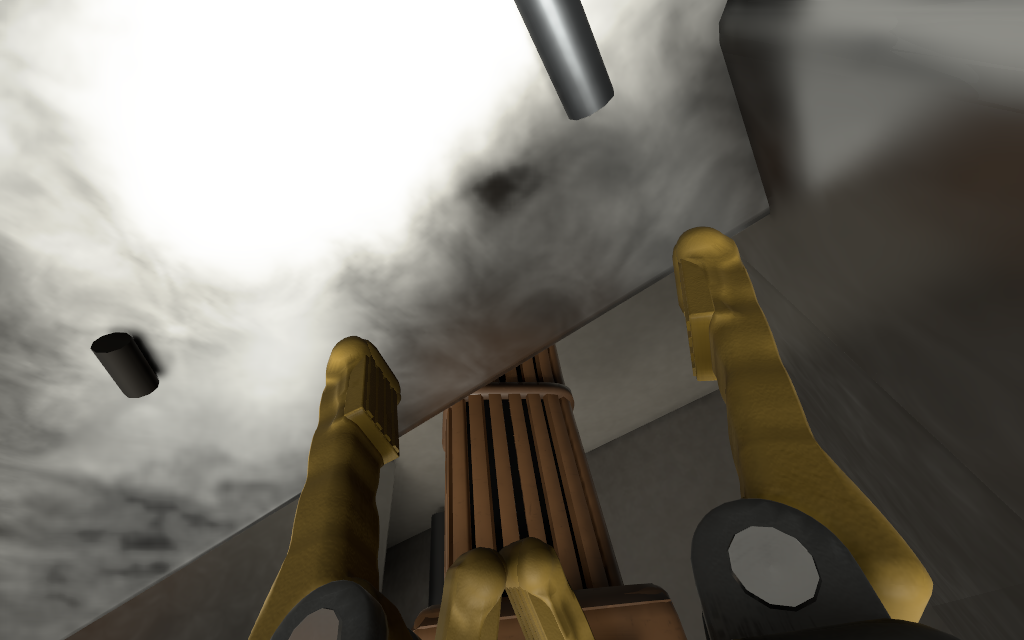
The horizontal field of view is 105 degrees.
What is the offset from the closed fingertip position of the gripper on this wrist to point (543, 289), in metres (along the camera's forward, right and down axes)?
(0.117, 0.017, -0.019)

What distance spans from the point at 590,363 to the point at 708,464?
673 millimetres

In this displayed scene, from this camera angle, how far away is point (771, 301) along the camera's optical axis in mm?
489

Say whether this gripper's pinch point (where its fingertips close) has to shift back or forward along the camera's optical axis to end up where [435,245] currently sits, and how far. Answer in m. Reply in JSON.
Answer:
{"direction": "forward", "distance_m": 0.088}

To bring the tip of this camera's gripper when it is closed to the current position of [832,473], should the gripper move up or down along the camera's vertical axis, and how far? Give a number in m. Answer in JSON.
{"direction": "down", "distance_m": 0.022}

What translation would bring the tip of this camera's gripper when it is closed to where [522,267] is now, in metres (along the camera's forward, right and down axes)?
(0.105, 0.003, -0.032)

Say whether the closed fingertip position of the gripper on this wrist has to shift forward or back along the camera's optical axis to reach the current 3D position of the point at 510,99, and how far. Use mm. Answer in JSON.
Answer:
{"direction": "forward", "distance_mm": 45}

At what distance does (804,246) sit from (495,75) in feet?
0.62

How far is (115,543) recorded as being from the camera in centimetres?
39.6

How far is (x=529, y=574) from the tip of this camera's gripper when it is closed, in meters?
0.08

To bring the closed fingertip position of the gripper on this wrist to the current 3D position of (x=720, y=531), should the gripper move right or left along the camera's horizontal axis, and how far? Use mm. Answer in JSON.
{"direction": "right", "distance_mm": 24}

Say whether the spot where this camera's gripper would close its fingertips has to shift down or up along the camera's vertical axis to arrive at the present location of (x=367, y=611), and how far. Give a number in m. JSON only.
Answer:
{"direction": "down", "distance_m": 0.044}

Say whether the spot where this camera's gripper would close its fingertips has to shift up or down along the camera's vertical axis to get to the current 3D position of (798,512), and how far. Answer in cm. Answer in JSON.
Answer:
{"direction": "down", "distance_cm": 2.5}

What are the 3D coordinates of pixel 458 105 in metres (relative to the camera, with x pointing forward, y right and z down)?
(0.179, -0.024, -0.097)

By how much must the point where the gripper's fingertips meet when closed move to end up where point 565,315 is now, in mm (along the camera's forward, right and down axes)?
(134, 33, -3)

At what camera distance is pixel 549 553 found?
0.13m

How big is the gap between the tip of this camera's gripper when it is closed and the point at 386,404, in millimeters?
52

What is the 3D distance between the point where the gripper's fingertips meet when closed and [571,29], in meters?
0.11

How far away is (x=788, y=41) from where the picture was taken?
13.7 cm

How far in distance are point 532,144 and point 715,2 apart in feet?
0.31
